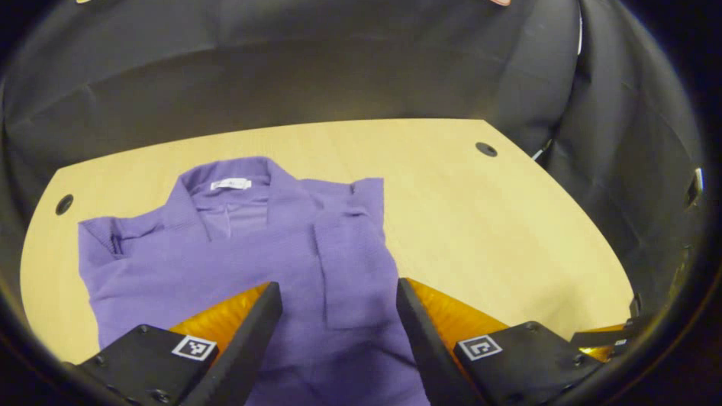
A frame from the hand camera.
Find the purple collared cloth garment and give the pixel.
column 248, row 265
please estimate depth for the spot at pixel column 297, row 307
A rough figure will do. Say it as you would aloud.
Seven inches
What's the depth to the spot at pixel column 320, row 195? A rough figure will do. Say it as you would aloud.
Twelve inches
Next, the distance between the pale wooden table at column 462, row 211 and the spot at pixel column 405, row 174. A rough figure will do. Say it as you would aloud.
Five inches
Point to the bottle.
Not in the image
